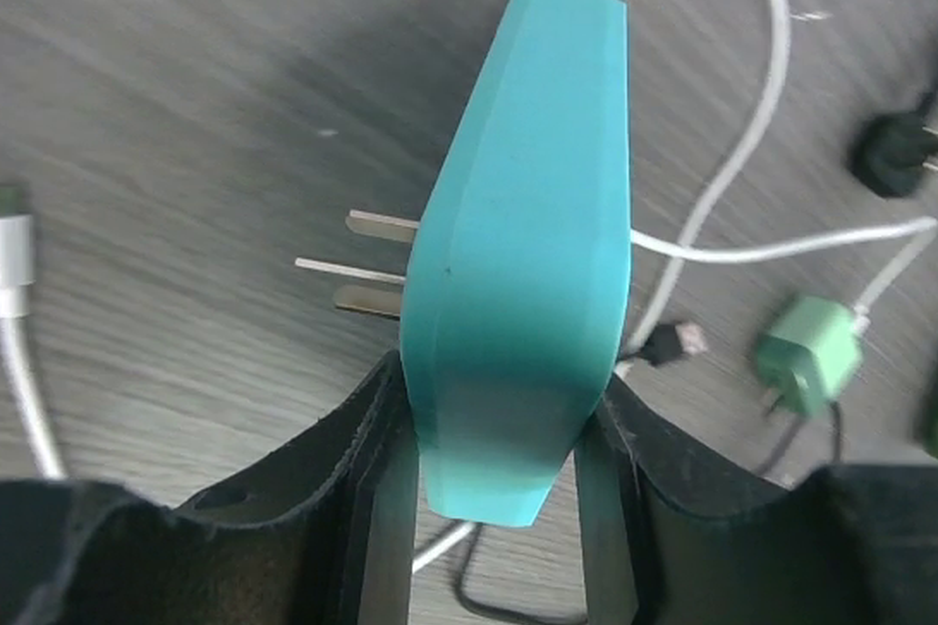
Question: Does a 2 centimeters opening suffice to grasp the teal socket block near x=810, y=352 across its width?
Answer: no

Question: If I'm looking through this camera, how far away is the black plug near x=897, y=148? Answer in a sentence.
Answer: From the viewpoint of this photo, the black plug near x=897, y=148 is 31.3 centimeters away.

